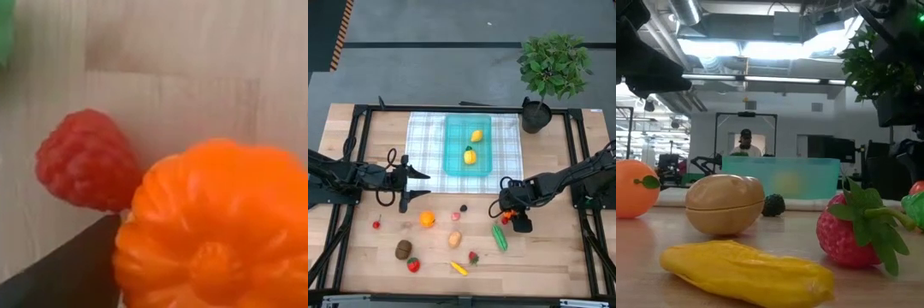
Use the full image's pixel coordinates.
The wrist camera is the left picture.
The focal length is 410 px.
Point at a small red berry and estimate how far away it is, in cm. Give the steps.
Pixel: (87, 159)
Edge pixels: (71, 204), (109, 116)
Size in pixels = √((109 − 71)² + (204 − 116)²) = 96 px
Actual size ≈ 2.4 cm
Distance = focal length × actual size / size in pixels = 410 × 2.4 / 96 = 10.2 cm
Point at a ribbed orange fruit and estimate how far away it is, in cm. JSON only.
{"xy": [238, 279], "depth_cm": 7.8}
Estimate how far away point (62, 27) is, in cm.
11.6
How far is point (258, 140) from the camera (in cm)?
11.0
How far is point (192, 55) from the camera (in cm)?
11.2
